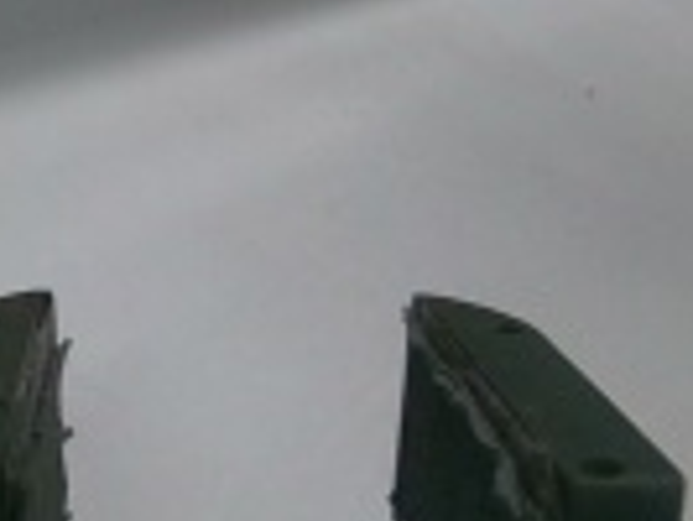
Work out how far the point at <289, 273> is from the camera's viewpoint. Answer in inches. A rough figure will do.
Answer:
8 in
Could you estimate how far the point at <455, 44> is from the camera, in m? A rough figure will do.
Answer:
0.29 m
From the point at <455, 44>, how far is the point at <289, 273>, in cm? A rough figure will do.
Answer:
10 cm
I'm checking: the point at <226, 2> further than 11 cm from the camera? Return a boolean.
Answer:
True
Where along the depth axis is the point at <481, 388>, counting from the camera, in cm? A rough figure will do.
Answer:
9 cm
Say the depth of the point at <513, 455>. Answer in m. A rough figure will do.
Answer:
0.09 m
